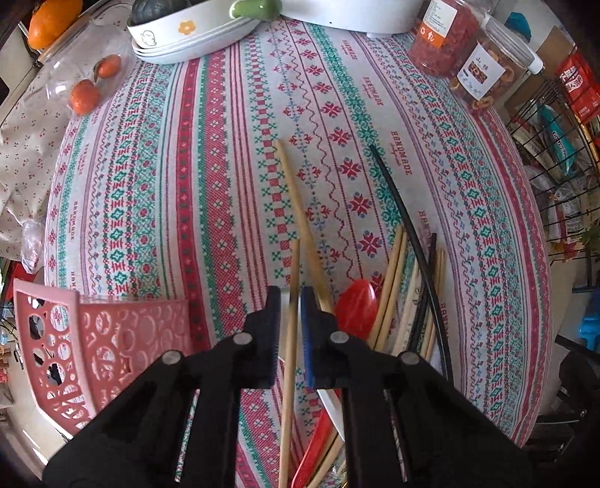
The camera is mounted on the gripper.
How far away does the spot at pixel 331,255 sit from the point where this was shot?
The spot at pixel 331,255 sits about 148 millimetres away.
How far does the red spoon lie from the point of view of this shot?
Close to 135 millimetres.
Say the depth of the spot at pixel 228,241.
Looks like 151 millimetres.
